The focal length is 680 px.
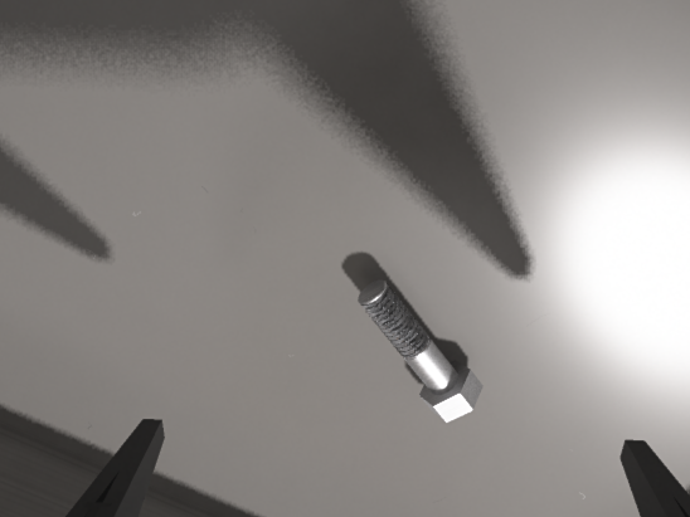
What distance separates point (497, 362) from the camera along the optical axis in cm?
16.7

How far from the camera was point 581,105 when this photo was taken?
0.442 feet

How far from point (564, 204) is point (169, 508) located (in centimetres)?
13.5

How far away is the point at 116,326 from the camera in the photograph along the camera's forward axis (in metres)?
0.167

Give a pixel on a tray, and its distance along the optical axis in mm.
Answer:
(312, 170), 144 mm

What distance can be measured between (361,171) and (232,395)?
71 millimetres

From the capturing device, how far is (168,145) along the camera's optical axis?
143 mm

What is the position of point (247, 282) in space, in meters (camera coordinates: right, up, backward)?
(-0.023, -0.006, -0.159)

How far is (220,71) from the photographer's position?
13.5cm

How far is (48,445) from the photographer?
0.612ft

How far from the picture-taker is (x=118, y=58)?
13.5cm

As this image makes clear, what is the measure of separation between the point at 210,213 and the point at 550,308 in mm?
81

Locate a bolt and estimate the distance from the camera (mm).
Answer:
[440,376], 157 mm

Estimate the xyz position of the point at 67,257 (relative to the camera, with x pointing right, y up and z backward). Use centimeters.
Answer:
(-6.4, 0.0, -15.8)

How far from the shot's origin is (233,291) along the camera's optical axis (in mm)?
160

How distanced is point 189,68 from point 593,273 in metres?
0.098
